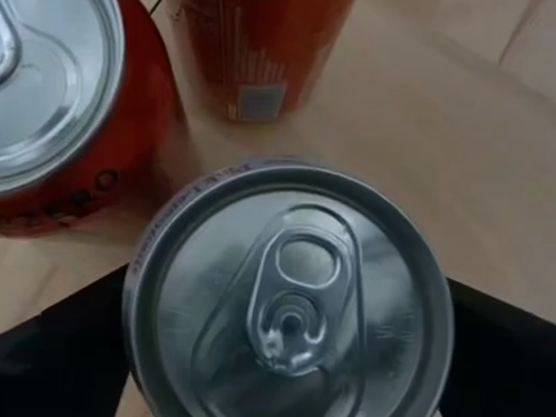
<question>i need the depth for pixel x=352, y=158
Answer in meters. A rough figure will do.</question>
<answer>0.20 meters</answer>
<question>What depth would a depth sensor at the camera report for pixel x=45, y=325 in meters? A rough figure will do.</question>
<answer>0.07 meters</answer>
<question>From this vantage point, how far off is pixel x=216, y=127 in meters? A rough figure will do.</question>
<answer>0.19 meters</answer>
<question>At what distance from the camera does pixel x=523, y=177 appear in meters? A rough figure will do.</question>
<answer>0.21 meters</answer>
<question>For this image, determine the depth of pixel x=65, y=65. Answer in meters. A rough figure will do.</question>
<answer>0.07 meters</answer>
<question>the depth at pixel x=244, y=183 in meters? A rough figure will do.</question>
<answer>0.08 meters</answer>
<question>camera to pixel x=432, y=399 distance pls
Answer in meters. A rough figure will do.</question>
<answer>0.08 meters</answer>
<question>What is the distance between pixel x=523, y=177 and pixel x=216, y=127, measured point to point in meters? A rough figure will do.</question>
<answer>0.14 meters</answer>
